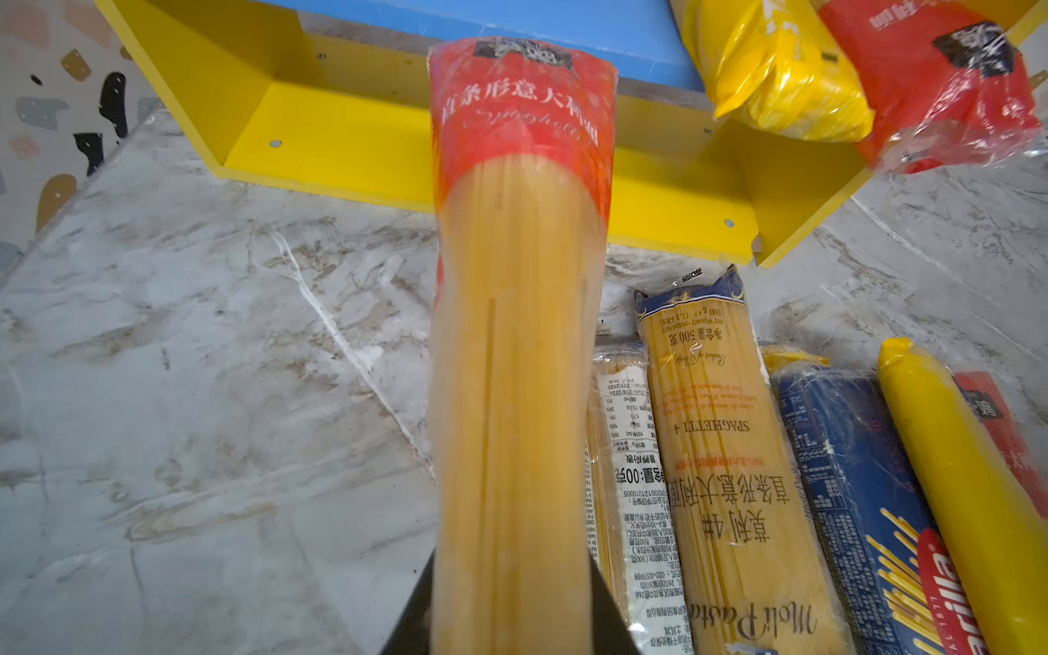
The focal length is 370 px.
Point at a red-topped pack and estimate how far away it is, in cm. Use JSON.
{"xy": [522, 96], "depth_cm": 11.5}
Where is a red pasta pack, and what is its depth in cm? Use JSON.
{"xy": [940, 66], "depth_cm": 17.0}
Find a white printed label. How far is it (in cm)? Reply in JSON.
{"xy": [660, 631], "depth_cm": 18.6}
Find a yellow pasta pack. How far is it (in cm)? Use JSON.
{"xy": [780, 78], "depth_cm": 16.5}
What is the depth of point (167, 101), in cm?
26.2
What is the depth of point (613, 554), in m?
0.199
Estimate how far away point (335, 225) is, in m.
0.312
